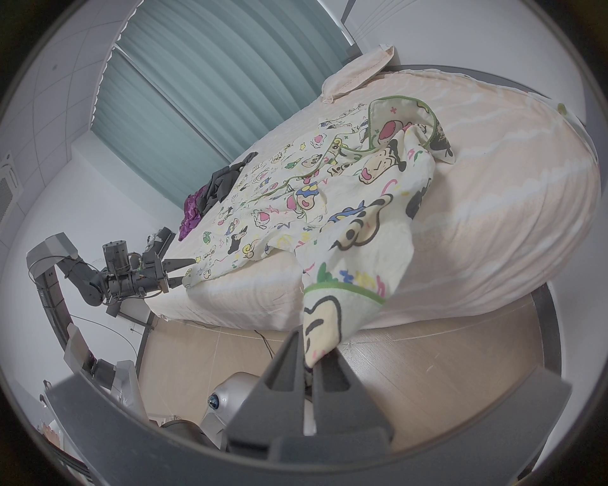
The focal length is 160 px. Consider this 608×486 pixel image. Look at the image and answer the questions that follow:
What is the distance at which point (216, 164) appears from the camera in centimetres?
182.2

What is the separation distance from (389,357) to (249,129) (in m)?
2.076

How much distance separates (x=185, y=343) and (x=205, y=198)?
45.54 inches

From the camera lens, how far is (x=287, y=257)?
0.200m

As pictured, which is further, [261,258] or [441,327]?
[441,327]

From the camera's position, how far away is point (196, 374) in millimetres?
742

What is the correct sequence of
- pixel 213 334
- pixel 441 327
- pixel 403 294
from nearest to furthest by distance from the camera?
1. pixel 403 294
2. pixel 441 327
3. pixel 213 334

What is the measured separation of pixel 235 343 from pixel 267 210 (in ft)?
2.645

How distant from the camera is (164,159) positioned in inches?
67.64

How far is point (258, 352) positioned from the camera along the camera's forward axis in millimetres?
642

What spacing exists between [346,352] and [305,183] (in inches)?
20.35

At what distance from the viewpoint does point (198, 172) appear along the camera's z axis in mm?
1920

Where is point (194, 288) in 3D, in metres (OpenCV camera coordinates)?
(-0.264, 0.109, 0.342)

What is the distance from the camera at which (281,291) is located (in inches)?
8.06

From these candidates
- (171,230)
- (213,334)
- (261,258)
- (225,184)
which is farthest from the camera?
(171,230)

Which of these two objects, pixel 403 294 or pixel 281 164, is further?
pixel 281 164

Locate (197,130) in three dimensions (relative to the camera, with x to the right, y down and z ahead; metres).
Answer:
(-1.241, -1.321, 1.472)

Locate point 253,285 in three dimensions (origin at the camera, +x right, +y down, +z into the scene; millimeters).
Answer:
(-73, 62, 231)

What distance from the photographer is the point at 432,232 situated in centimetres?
11.9

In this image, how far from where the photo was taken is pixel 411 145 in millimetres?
130

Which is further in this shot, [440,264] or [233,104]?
[233,104]

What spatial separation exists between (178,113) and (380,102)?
7.583ft

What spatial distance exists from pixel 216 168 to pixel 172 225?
57.18 inches
